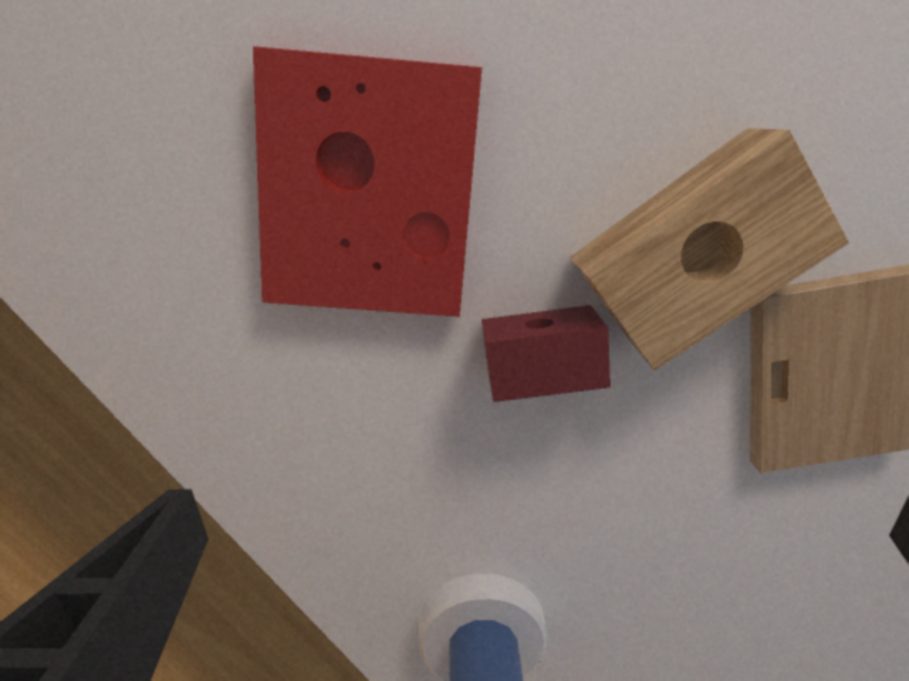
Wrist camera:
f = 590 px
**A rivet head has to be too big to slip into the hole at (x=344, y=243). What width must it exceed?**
0.006 meters

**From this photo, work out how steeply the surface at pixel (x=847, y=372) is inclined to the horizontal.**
0°

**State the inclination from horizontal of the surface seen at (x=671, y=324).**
0°

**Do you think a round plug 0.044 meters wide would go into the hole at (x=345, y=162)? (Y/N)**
N

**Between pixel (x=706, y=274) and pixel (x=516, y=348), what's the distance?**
0.106 meters

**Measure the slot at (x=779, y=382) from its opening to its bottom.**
0.007 meters

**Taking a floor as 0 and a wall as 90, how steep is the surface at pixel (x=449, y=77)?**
0°

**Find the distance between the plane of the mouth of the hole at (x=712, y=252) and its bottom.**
0.022 meters

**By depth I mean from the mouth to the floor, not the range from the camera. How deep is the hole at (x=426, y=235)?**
0.003 meters

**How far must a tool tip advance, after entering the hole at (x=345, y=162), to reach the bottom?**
0.010 meters

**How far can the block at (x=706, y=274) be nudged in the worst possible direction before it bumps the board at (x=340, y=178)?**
0.059 meters

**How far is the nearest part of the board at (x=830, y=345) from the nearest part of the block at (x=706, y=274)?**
0.015 meters

